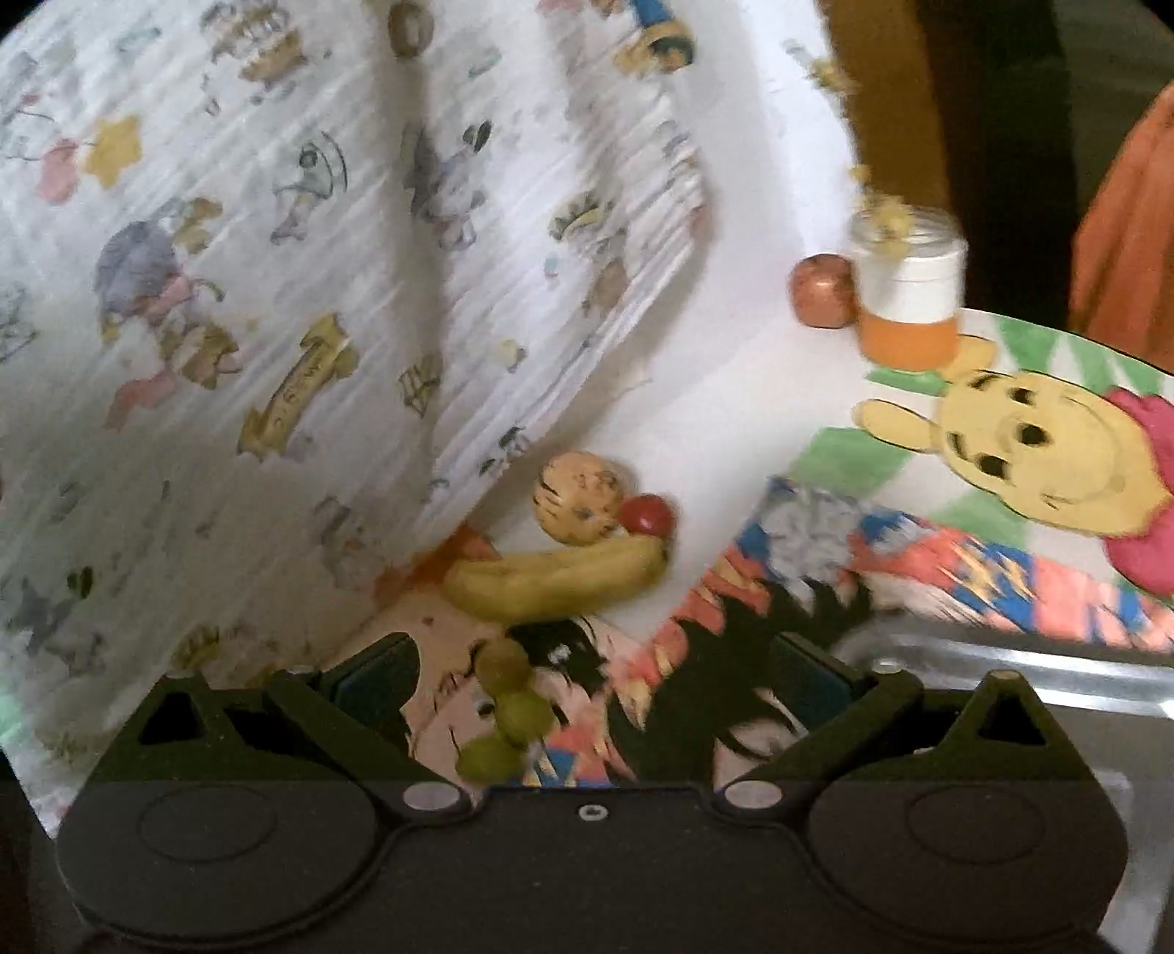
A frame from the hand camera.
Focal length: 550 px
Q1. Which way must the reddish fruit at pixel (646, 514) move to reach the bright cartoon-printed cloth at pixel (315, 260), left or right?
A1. left

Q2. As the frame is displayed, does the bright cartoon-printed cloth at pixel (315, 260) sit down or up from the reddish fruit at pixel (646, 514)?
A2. up

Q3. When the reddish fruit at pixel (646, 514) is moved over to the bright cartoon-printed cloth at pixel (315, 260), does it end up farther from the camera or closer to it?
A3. closer

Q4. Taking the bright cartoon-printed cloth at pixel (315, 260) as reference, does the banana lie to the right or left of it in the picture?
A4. right

